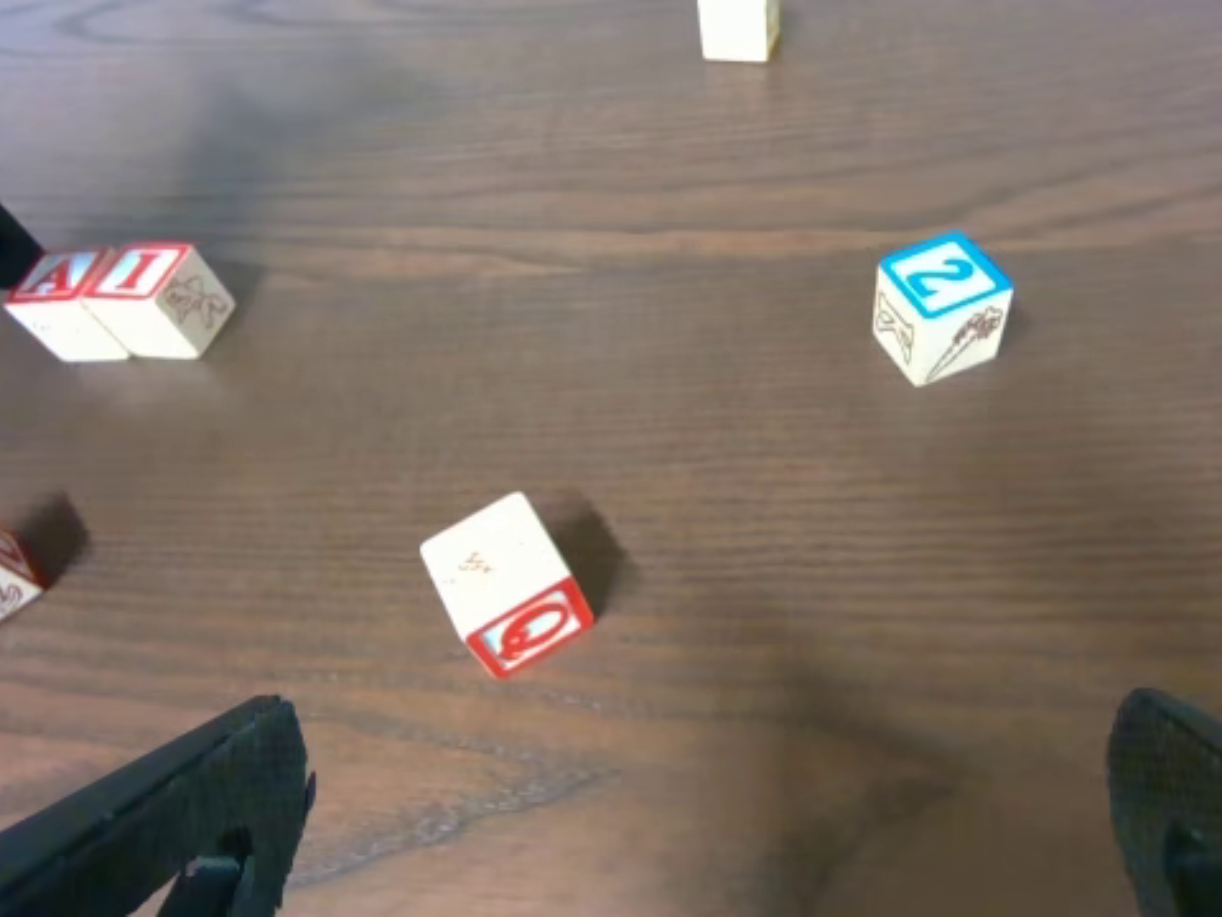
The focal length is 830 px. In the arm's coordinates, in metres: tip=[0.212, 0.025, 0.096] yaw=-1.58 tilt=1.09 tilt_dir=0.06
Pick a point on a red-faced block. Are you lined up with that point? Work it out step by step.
Red-faced block: pixel (512, 587)
Spot straight below the gripper: (759, 913)
Offset right in the picture ≈ -0.056 m
Offset up in the picture ≈ 0.067 m
Picture right, in the arm's axes = (cos(yaw), sin(yaw)) = (cos(-1.58), sin(-1.58)) = (-0.009, -1.000)
Picture up, in the arm's axes = (-sin(yaw), cos(yaw)) = (1.000, -0.009)
Move = offset right · picture right + offset up · picture up = -0.056 · (-0.009, -1.000) + 0.067 · (1.000, -0.009) = (0.068, 0.055) m
New position = tip + move = (0.212, 0.025) + (0.068, 0.055) = (0.280, 0.080) m
Length of the move = √(0.068² + 0.055²) = 0.087 m
Lined up (within 0.02 m)? 0.087 ≥ 0.02, so no
